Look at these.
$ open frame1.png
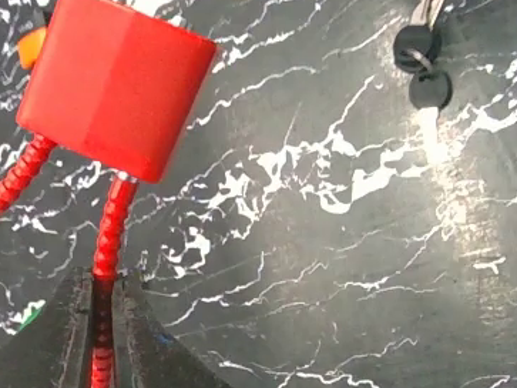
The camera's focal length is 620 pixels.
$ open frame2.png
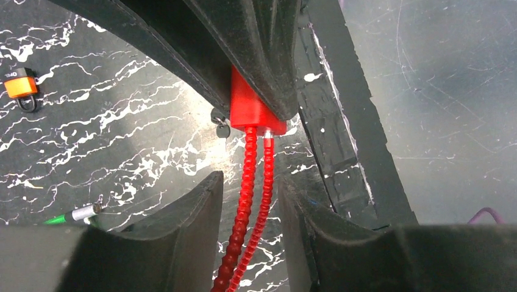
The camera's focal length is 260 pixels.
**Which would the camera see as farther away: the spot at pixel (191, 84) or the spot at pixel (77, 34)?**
The spot at pixel (77, 34)

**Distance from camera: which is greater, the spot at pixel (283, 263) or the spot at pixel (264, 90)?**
The spot at pixel (283, 263)

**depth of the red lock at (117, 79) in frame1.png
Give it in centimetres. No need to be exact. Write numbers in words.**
Twelve centimetres

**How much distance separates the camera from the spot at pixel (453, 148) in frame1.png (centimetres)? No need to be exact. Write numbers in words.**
Forty centimetres

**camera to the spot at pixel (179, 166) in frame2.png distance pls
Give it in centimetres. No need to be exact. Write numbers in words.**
Forty-five centimetres

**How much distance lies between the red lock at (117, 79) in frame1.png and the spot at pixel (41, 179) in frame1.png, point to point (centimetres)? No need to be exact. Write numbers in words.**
Forty-eight centimetres

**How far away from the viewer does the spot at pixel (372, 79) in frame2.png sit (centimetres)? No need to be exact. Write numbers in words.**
Forty-three centimetres

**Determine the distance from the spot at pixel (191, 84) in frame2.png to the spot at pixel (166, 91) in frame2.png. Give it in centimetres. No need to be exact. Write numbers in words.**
Thirty-seven centimetres

